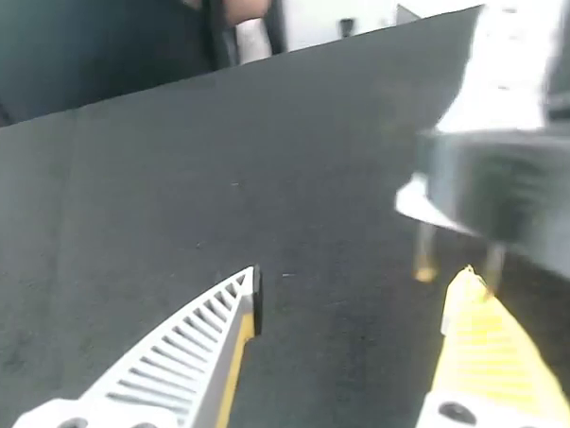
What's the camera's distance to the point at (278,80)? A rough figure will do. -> 15 in
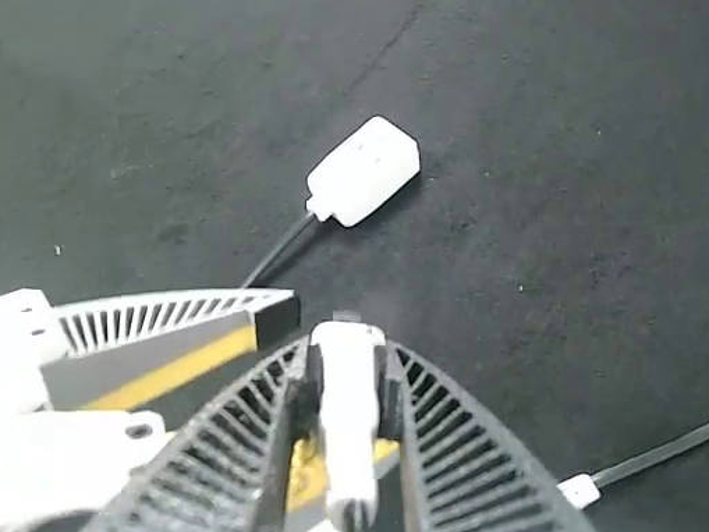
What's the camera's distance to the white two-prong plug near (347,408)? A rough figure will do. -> 5 in
